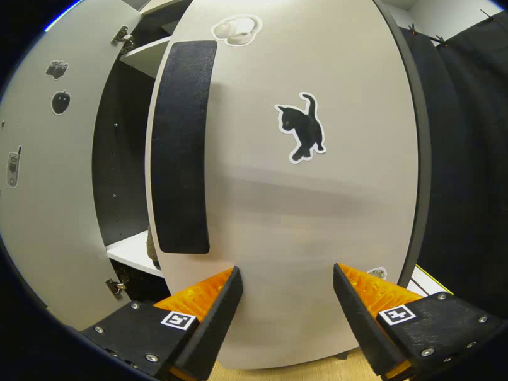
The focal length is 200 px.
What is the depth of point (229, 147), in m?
0.137
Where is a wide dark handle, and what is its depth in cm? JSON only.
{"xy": [183, 143], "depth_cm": 11.4}
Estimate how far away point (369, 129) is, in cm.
14.3
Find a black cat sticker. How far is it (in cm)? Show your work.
Location: (303, 128)
Edges: (281, 132), (320, 122)
Apparent span = √((320 − 281)² + (132 − 122)²) = 40 px
Actual span ≈ 2.9 cm
Distance = focal length × actual span / apparent span = 200 × 2.9 / 40 = 14.5 cm
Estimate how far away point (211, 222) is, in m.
0.139
